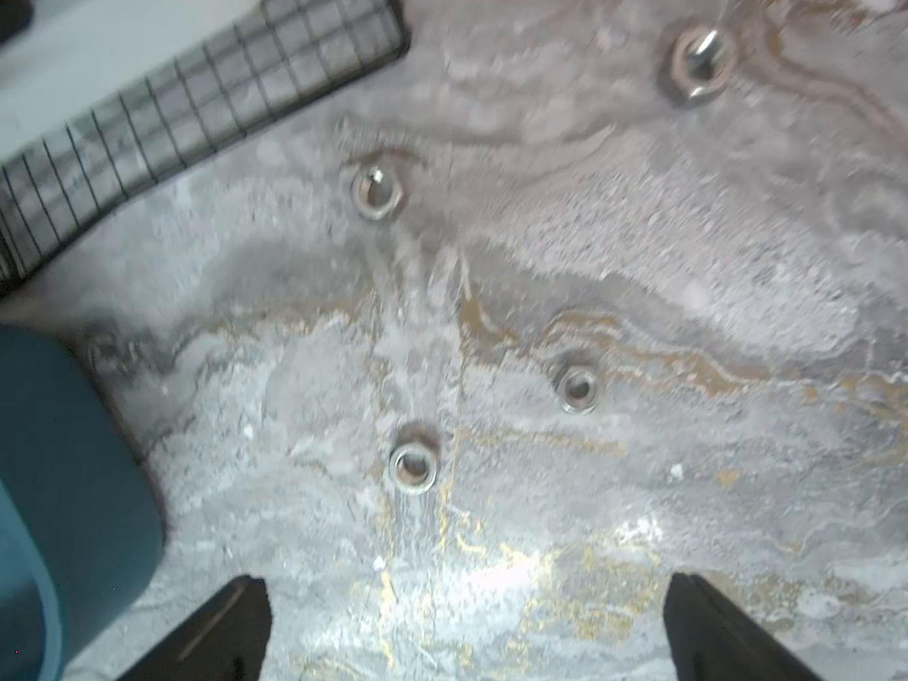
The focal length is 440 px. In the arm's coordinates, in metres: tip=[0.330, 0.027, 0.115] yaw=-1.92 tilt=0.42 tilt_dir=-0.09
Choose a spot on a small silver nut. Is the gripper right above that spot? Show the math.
Small silver nut: at (702, 53)
Spot straight below the gripper: (500, 453)
Gap right in the picture ~ 0.081 m
Gap up in the picture ~ 0.158 m
Picture right, in the arm's axes = (cos(yaw), sin(yaw)) = (cos(-1.92), sin(-1.92)) = (-0.342, -0.940)
Picture up, in the arm's axes = (-sin(yaw), cos(yaw)) = (0.940, -0.342)
Move = gap right * picture right + gap up * picture up = 0.081 * (-0.342, -0.940) + 0.158 * (0.940, -0.342) = (0.121, -0.130) m
New position = tip + move = (0.330, 0.027) + (0.121, -0.130) = (0.451, -0.103) m
Length of the move = sqrt(0.121**2 + (-0.130)**2) = 0.178 m
Lined up (within 0.02 m)? 0.178 >= 0.02, so no
